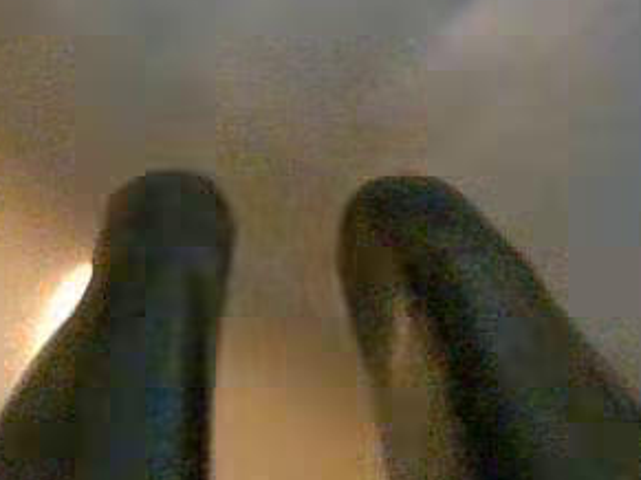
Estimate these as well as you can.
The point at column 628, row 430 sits 7.0 centimetres from the camera.
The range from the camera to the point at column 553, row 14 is 16.0 centimetres.
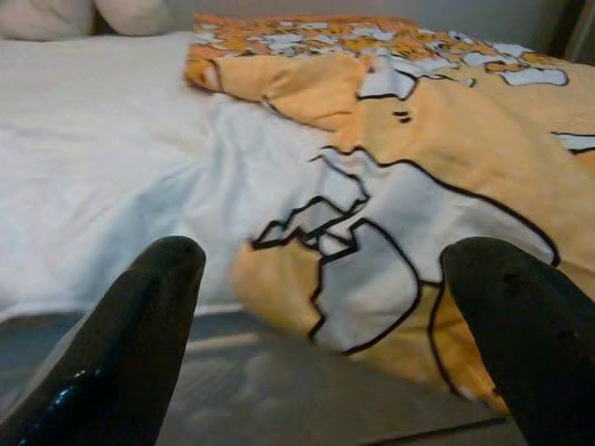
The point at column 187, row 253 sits 9.3 centimetres from the camera.
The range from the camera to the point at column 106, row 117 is 51.6 centimetres.
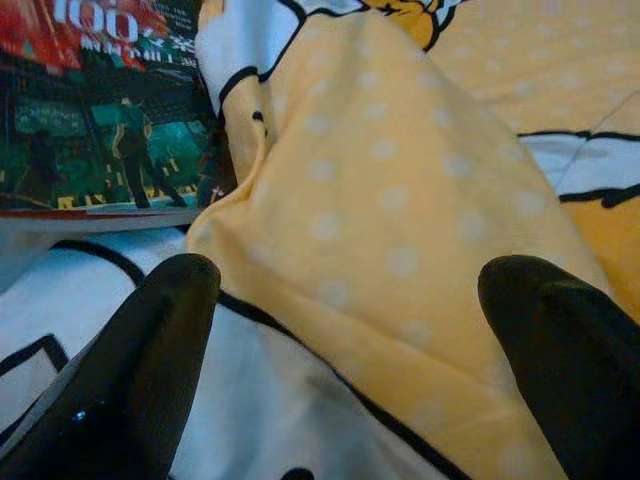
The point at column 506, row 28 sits 30.2 centimetres from the camera.
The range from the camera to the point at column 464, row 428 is 14.1 centimetres.
